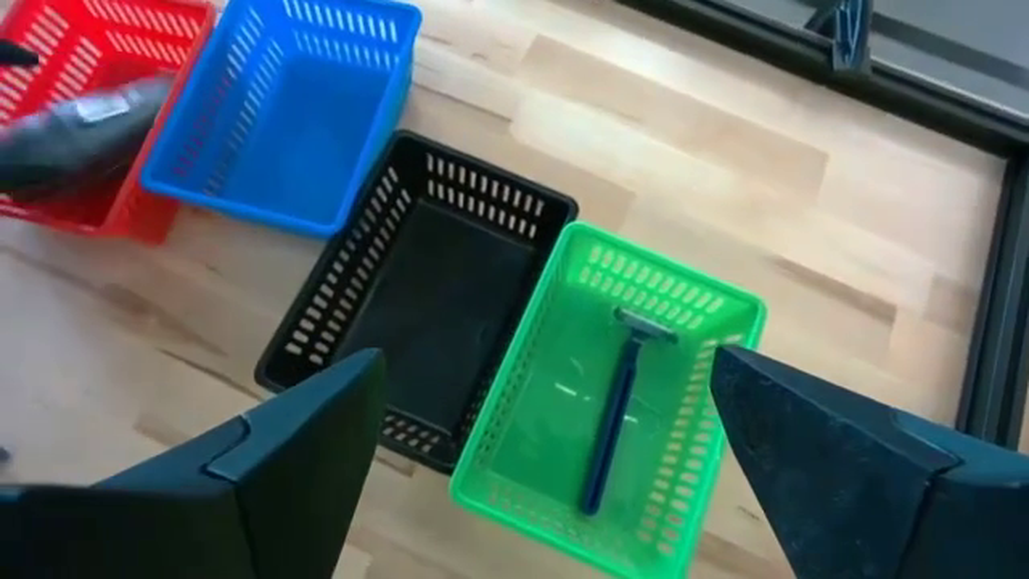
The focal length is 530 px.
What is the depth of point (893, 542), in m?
0.064
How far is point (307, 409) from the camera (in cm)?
7.6
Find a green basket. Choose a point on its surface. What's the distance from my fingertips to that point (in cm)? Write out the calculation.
Where the fingertips would meet: at (563, 377), depth ≈ 10.9 cm
Green basket: at (706, 322), depth ≈ 30.2 cm
Ahead = object depth - fingertip depth = 30.2 - 10.9 = 19.3 cm
Right of the fingertips ≈ 10.1 cm
Down from the fingertips ≈ 0.1 cm
Total distance = √(ahead² + right² + down²) = √(19.3² + 10.1² + 0.1²) = 21.8 cm
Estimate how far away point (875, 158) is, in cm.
36.4
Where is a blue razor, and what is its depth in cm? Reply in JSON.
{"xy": [619, 401], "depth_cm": 30.6}
